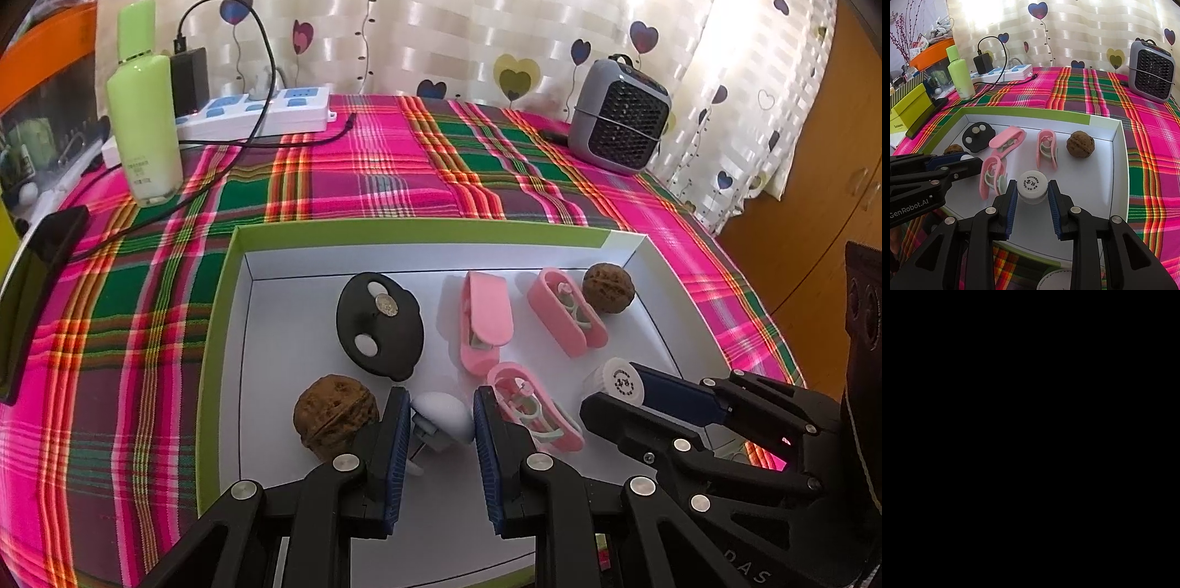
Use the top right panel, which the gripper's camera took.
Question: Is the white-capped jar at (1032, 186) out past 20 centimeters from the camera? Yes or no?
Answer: No.

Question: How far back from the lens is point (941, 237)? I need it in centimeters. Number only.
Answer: 4.9

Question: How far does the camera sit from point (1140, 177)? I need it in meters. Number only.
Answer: 0.118

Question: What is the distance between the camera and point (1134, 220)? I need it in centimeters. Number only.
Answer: 9.0

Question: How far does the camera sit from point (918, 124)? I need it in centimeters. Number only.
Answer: 27.3

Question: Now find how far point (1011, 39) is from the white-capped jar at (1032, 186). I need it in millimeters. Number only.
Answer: 525

